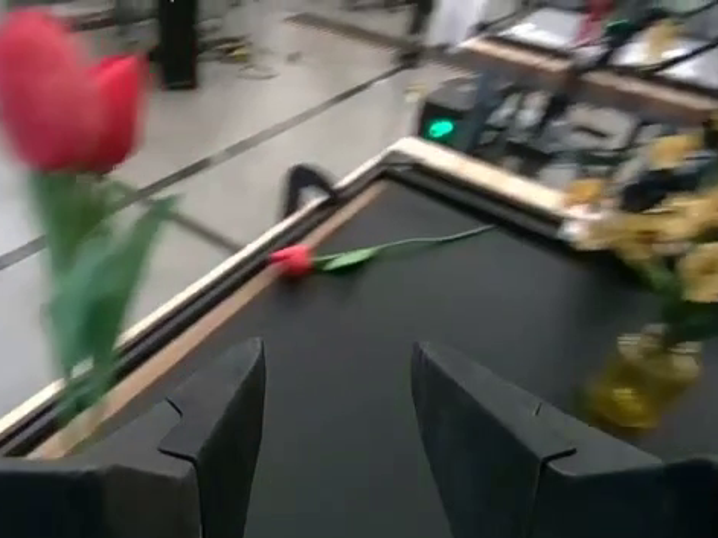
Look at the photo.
(1) Which direction should the red flower at column 121, row 70 be pushed, away from the camera or toward the camera, so it ends up the same distance from the lens as the amber vase?
[a] away from the camera
[b] toward the camera
Solution: a
(2) Would it be false to say the amber vase is to the left of the red flower at column 121, row 70 from the camera's view?
[a] no
[b] yes
Solution: b
(3) Facing the lens head-on, would the amber vase be off to your left or right?
[a] left
[b] right
Solution: a
(4) If you set aside whichever of the red flower at column 121, row 70 and the amber vase is farther from the camera, is the red flower at column 121, row 70 what remains?
[a] yes
[b] no
Solution: a
